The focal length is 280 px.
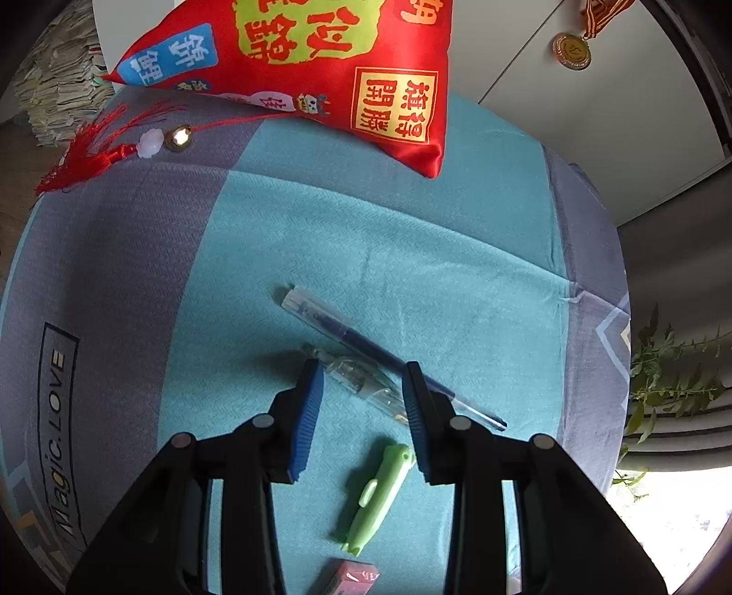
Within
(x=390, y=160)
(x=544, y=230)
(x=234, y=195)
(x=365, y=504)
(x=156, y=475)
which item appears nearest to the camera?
(x=156, y=475)

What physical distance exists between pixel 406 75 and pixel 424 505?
0.220 meters

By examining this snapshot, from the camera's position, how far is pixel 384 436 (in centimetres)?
12.6

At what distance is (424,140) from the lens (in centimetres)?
14.0

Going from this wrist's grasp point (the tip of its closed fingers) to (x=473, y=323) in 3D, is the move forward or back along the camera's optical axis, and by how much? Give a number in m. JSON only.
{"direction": "forward", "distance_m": 0.023}

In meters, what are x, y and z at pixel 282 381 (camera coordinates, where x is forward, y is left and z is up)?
(0.119, 0.038, -0.037)

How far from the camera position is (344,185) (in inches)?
5.88

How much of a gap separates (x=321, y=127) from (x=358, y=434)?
181mm

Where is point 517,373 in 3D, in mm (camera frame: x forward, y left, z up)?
(155, -95, -47)

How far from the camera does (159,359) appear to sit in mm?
104

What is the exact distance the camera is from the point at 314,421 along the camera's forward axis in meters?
0.097

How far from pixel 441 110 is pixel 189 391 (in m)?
0.196

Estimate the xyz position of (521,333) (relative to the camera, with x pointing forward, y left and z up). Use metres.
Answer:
(0.162, -0.100, -0.022)

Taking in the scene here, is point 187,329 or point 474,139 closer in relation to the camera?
point 187,329

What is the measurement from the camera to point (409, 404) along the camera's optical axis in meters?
0.102

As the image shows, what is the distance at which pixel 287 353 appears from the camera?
123 millimetres

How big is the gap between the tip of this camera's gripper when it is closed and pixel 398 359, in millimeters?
17

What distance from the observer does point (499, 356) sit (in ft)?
0.504

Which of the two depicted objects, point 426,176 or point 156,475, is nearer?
point 156,475

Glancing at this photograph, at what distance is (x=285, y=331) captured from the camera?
0.125 metres

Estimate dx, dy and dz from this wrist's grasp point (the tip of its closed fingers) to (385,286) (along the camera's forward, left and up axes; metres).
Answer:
(0.013, -0.010, 0.041)

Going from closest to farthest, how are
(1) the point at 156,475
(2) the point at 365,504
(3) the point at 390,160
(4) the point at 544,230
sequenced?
(1) the point at 156,475 < (2) the point at 365,504 < (3) the point at 390,160 < (4) the point at 544,230

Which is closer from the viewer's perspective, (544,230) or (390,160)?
(390,160)

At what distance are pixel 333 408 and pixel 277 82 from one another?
15.8 cm

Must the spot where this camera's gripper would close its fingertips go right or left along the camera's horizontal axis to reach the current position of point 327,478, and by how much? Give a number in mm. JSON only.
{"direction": "left", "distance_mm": 19}

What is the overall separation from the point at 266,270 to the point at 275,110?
4.52 inches
